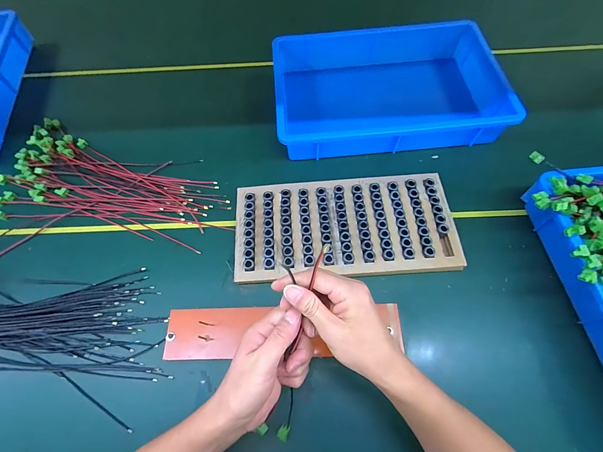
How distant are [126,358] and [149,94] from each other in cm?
55.4

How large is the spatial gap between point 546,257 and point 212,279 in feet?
1.744

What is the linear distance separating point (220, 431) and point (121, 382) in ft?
0.744

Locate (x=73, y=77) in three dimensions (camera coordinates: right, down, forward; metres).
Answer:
(-0.545, -0.356, 0.708)

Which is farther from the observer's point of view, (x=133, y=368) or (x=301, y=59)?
(x=301, y=59)

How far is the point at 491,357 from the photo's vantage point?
0.422m

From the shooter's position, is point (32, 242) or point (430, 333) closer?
point (430, 333)

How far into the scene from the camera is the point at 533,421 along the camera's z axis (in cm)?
38.8

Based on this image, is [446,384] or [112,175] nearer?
[446,384]

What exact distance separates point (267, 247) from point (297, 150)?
7.57 inches

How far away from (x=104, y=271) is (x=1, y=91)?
494 mm

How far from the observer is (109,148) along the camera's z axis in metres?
0.605

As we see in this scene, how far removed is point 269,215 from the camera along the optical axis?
0.499m

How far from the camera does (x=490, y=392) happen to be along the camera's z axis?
0.406m

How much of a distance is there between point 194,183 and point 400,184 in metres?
0.379

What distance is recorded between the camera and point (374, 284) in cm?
45.8

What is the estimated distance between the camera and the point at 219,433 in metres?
0.284

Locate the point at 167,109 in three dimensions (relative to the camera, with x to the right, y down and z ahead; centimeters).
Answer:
(-29.7, -25.8, 65.6)

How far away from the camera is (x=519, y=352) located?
41.9 centimetres

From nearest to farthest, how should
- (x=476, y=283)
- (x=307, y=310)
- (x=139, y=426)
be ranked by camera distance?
(x=307, y=310) < (x=139, y=426) < (x=476, y=283)

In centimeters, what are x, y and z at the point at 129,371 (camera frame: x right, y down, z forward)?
(-24.6, 20.9, 42.5)

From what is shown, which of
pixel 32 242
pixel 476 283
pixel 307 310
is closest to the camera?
pixel 307 310

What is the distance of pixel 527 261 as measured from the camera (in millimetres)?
470
